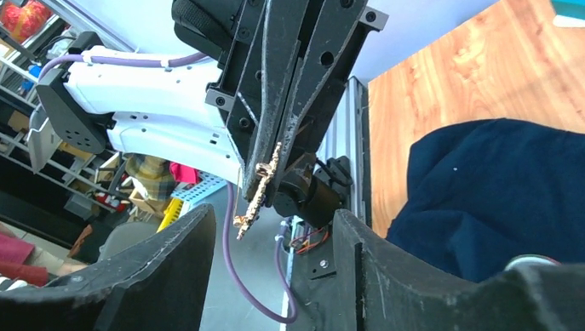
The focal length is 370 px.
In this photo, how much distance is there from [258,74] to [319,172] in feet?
1.339

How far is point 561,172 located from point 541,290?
383mm

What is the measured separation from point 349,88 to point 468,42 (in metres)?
0.231

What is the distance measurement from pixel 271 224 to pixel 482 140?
14.53 inches

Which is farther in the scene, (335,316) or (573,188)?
(335,316)

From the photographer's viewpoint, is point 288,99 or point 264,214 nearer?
point 288,99

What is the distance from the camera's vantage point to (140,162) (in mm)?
844

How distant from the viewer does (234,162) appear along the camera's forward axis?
1.481 feet

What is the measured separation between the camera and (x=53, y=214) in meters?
3.740

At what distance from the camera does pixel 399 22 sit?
622mm

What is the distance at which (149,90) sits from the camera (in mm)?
372

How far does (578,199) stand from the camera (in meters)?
0.318

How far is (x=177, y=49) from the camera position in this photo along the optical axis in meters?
0.708

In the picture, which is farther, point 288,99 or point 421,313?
point 288,99

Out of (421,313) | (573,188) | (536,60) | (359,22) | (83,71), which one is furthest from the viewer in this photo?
(536,60)

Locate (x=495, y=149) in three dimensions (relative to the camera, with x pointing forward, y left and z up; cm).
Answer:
(40.1, -22.2, 1.8)

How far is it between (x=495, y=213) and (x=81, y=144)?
1.607 feet

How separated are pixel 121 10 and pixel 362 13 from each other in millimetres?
613

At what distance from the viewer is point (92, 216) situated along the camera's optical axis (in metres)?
4.126

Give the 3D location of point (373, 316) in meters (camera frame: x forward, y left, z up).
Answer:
(0.070, -0.016, -0.029)

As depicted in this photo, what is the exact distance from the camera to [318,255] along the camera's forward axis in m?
0.510

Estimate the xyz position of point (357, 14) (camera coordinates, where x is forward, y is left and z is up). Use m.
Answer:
(0.189, -0.033, 0.078)

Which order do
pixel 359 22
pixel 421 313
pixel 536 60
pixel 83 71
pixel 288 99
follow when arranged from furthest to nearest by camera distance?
pixel 536 60, pixel 83 71, pixel 359 22, pixel 288 99, pixel 421 313
